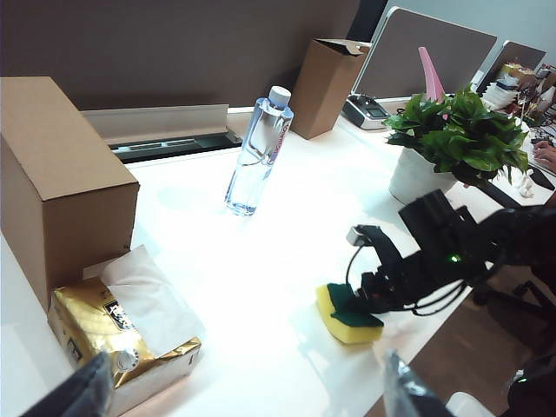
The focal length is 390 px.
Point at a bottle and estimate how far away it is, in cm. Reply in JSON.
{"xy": [271, 119], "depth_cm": 60.0}
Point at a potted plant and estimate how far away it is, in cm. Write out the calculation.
Location: (453, 138)
Edge pixels: (444, 96), (462, 182)
Span in pixels = √((462 − 444)² + (182 − 96)²) = 88 px
True span ≈ 19.7 cm
Distance = focal length × true span ÷ span in pixels = 390 × 19.7 ÷ 88 = 87.3 cm
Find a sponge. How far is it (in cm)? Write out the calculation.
Location: (352, 327)
Edge pixels: (320, 287), (369, 341)
Span in pixels = √((369 − 320)² + (341 − 287)²) = 73 px
True span ≈ 10.3 cm
Distance = focal length × true span ÷ span in pixels = 390 × 10.3 ÷ 73 = 55.0 cm
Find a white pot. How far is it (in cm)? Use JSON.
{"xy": [413, 180], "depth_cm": 91.0}
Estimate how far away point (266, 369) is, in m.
0.49
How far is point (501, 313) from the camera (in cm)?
212.2
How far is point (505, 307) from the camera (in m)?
2.18
